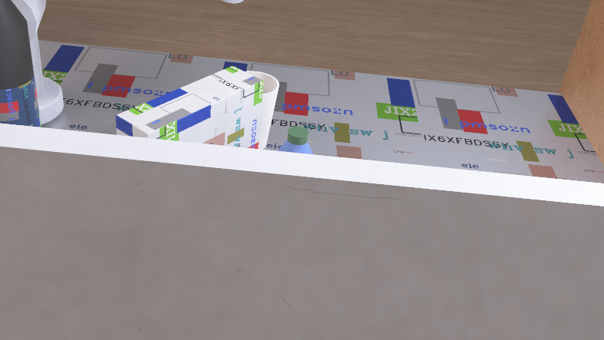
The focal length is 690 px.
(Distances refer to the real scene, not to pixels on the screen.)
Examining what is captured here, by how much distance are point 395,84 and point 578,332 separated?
1.06m

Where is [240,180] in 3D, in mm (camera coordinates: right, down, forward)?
(-30, 5, 335)

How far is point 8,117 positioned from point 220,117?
0.30 metres

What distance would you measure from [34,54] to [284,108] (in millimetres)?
444

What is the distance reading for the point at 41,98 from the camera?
116.5 cm

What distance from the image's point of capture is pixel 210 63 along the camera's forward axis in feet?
4.64

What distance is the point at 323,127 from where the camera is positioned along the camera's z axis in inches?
49.28

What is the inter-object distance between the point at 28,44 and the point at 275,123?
0.45 m

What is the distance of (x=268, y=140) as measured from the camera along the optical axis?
119.5cm

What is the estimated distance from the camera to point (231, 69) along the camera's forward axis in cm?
104.0

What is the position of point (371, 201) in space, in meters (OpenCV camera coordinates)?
(0.034, 0.015, 0.340)

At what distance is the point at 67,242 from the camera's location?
0.36 metres

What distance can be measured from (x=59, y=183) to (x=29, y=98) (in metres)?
0.70

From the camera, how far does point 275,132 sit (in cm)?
122.0

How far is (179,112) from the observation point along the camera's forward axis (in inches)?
36.34

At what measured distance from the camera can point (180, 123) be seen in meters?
0.91

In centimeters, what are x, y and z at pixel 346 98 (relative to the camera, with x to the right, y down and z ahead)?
(8.6, -13.8, 134.9)
